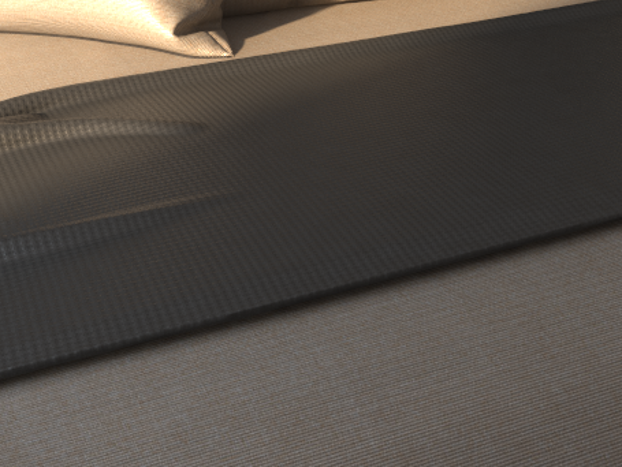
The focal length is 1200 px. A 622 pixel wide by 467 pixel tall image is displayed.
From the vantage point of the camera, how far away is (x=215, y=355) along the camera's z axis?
42.2 inches

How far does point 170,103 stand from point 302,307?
19.6 inches

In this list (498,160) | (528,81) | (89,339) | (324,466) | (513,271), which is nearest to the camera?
(324,466)

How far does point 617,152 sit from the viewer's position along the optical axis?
1339 mm

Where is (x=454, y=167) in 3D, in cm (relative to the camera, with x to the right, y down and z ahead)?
(16, -7, 132)

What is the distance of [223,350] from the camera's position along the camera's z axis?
1.08m

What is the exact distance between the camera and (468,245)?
46.3 inches

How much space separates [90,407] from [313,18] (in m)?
1.07

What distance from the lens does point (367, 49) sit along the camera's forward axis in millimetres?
1689

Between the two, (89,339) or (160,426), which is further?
(89,339)

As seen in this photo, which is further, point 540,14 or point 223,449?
point 540,14

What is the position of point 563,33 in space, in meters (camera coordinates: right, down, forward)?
(0.37, -0.29, 1.74)

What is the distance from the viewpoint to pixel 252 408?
1.02 meters

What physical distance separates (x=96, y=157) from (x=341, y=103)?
31cm

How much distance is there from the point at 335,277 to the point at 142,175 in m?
0.31

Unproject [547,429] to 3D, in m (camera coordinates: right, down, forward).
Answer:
(0.20, 0.17, 1.03)

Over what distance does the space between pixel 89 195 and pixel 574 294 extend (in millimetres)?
524

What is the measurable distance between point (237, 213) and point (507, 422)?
37 centimetres

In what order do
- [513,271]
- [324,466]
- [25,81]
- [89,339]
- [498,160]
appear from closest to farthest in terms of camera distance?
1. [324,466]
2. [89,339]
3. [513,271]
4. [498,160]
5. [25,81]

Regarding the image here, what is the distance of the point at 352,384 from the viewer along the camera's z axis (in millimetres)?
1038

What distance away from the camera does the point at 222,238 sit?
120cm

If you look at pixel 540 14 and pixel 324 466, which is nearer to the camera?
pixel 324 466

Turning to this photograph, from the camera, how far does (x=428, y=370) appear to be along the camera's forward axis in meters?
1.05
